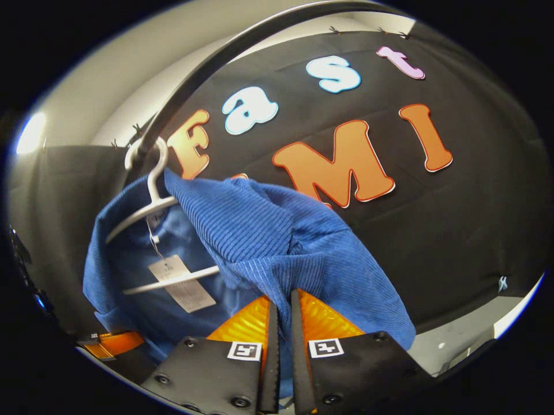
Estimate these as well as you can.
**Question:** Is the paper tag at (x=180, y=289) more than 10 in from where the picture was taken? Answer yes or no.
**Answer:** no

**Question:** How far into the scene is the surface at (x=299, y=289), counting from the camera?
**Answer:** ~5.3 in

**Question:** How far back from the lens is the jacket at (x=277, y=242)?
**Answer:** ~6.0 in

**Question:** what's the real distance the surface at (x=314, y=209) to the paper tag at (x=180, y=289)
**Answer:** ~7.7 in

